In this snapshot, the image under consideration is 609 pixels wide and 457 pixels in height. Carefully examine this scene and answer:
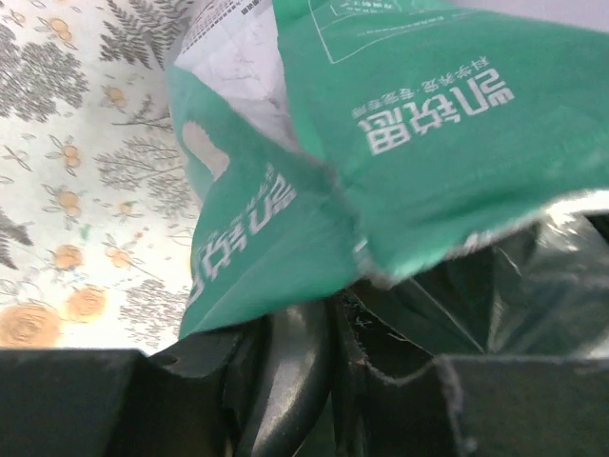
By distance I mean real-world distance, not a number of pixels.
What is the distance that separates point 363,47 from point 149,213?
0.860ft

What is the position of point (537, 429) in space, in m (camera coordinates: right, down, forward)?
(0.017, 0.015, 0.030)

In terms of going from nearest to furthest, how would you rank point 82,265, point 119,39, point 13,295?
point 13,295
point 82,265
point 119,39

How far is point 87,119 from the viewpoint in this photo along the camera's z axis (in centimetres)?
32.0

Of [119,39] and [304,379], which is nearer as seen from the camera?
[304,379]

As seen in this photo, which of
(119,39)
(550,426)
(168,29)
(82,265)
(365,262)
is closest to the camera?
(550,426)

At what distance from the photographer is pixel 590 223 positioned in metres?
0.133

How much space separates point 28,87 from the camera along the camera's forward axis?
11.67 inches

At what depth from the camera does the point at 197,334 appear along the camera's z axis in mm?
90

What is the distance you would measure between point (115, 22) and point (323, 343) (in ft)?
1.139

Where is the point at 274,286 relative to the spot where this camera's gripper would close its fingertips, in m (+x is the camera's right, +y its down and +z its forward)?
(-0.004, -0.008, -0.059)

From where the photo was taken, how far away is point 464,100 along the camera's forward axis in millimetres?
103

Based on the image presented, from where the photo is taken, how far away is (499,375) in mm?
33

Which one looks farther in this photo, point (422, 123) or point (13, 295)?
point (13, 295)

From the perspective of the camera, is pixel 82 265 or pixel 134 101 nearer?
pixel 82 265

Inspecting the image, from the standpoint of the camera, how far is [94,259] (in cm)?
31.8

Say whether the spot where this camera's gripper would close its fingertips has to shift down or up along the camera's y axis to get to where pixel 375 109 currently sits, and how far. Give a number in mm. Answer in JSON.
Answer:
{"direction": "up", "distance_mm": 53}

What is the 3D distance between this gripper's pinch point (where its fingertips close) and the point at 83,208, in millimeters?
240

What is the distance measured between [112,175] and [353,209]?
11.54 inches

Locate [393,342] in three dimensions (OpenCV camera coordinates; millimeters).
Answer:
(19, 24, 86)

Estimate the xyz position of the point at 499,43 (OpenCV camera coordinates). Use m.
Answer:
(0.054, -0.051, 0.113)

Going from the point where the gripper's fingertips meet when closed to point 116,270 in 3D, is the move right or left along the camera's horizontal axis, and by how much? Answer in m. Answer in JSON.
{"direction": "left", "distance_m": 0.149}

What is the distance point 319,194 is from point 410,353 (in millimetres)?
43

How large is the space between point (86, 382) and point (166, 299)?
1.112 ft

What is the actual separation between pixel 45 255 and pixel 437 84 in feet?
0.983

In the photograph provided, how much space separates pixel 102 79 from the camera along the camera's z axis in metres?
0.329

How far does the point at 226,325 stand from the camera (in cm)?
9.5
